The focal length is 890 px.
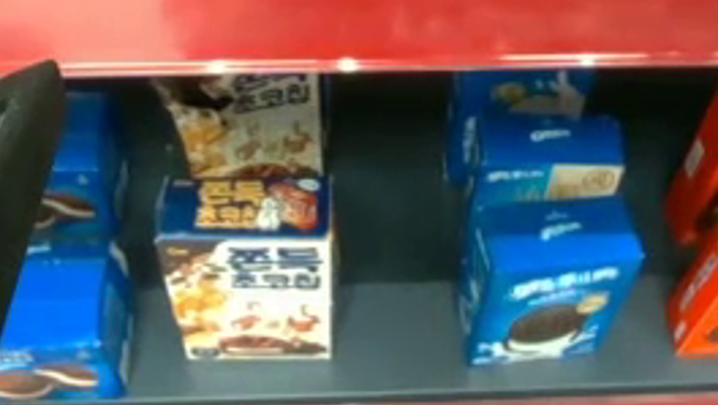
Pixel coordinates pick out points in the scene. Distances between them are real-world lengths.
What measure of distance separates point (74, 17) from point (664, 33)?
21.2cm

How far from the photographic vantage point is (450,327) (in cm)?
66.8

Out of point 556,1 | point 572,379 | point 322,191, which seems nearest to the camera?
point 556,1

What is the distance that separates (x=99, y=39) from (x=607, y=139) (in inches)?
15.03

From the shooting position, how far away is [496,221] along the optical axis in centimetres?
58.0

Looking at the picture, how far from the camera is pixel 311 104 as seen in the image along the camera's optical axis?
0.652 metres

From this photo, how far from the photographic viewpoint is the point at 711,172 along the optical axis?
0.649 metres

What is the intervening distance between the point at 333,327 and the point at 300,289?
9.7cm

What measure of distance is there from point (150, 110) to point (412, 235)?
0.777 feet

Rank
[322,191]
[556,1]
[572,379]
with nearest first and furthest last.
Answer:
[556,1], [322,191], [572,379]

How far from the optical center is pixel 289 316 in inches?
23.76

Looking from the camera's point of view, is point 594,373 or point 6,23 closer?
point 6,23

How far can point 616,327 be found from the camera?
0.672 meters

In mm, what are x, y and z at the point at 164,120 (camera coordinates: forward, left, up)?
(731, 161, 68)

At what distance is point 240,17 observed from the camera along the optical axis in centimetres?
31.8

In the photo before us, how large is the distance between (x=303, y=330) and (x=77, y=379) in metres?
0.154

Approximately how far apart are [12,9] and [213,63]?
2.91 inches

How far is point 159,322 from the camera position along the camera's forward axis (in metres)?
0.664

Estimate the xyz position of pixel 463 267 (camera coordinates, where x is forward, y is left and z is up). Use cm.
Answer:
(65.3, -7.5, -4.6)

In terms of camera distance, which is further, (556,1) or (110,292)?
(110,292)

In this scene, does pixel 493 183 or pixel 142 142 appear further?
pixel 142 142

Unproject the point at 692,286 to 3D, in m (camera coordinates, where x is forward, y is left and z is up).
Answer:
(0.635, -0.233, -0.058)

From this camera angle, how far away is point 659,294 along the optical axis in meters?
0.687
